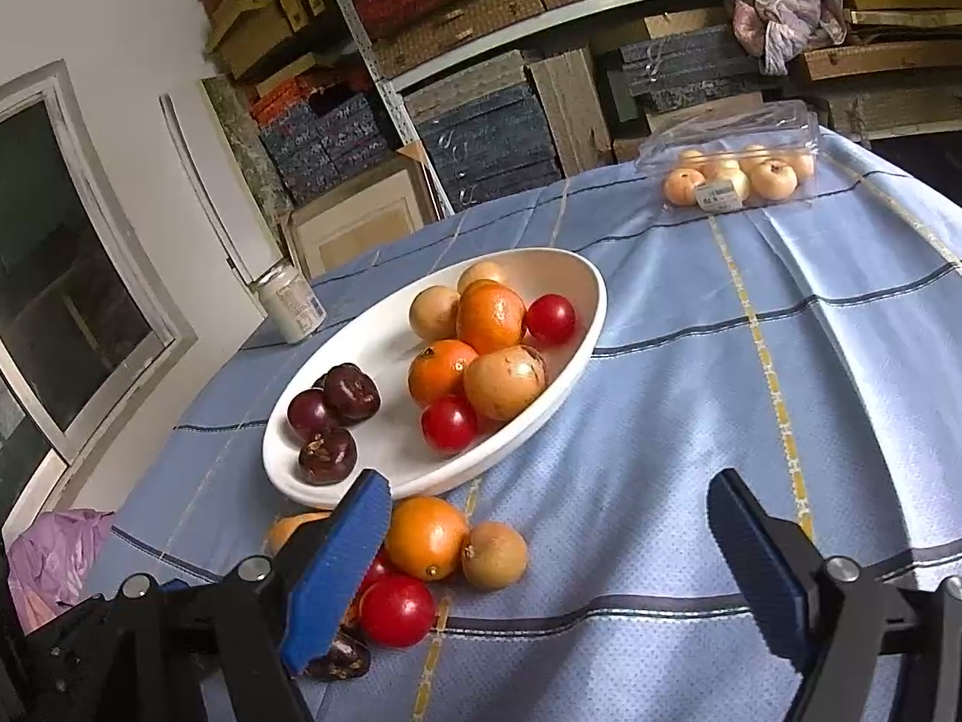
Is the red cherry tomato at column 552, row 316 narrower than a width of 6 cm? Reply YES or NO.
YES.

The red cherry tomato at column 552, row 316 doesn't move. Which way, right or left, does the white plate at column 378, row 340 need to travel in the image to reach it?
right

